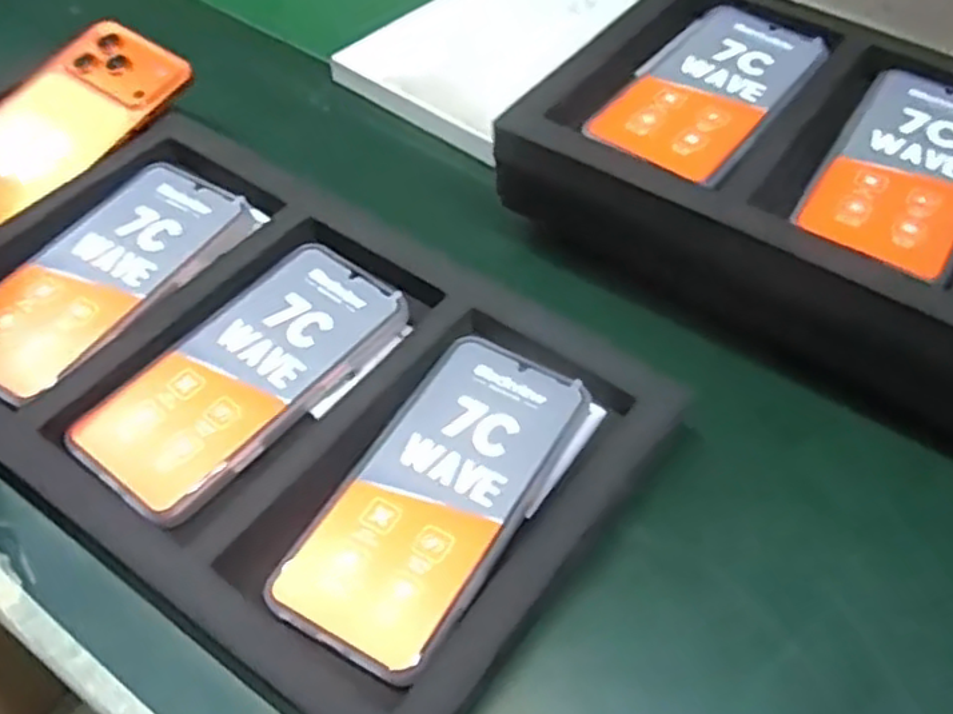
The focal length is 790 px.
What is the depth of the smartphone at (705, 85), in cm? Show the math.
Edge pixels: (583, 131), (825, 46)
Real size across the view ≈ 14.7 cm
Size in the image = √((825 − 583)² + (131 − 46)²) = 256 px
Depth = focal length × real size ÷ size in the image = 790 × 14.7 ÷ 256 = 45.4 cm
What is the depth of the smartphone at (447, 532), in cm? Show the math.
Edge pixels: (544, 367), (326, 645)
Real size across the view ≈ 16.1 cm
Size in the image = √((544 − 326)² + (645 − 367)²) = 353 px
Depth = focal length × real size ÷ size in the image = 790 × 16.1 ÷ 353 = 36.0 cm
